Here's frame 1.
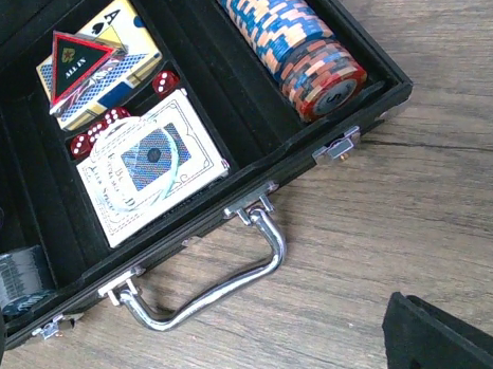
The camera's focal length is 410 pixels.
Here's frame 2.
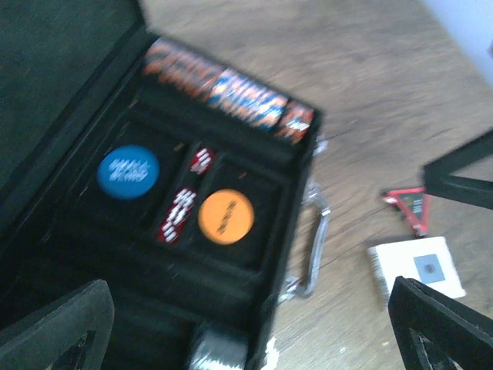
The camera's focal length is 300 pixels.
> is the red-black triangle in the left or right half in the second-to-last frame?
left
